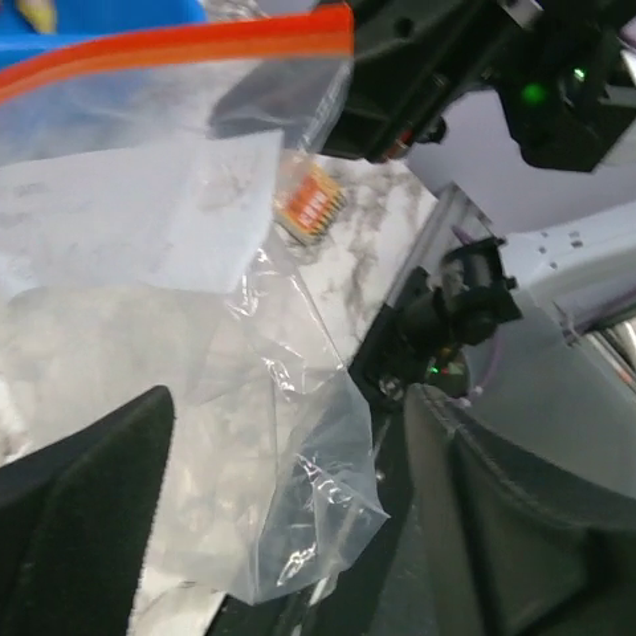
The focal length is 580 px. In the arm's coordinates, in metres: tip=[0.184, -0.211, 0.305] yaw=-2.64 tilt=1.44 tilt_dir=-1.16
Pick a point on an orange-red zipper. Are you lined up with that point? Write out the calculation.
Orange-red zipper: pixel (309, 33)
Where the gripper would land if lowered vertically: (33, 553)
Gap right in the image ≈ -0.002 m
Gap up in the image ≈ 0.139 m
Image right, in the arm's axes = (cos(yaw), sin(yaw)) = (cos(-2.64), sin(-2.64)) = (-0.877, -0.481)
Image up, in the arm's axes = (-sin(yaw), cos(yaw)) = (0.481, -0.877)
Move = gap right × image right + gap up × image up = -0.002 × (-0.877, -0.481) + 0.139 × (0.481, -0.877) = (0.069, -0.121) m
Target = tip + move = (0.184, -0.211) + (0.069, -0.121) = (0.253, -0.332) m
Distance to move = √(0.069² + (-0.121)²) = 0.139 m
Lined up (within 0.02 m)? 0.139 ≥ 0.02, so no
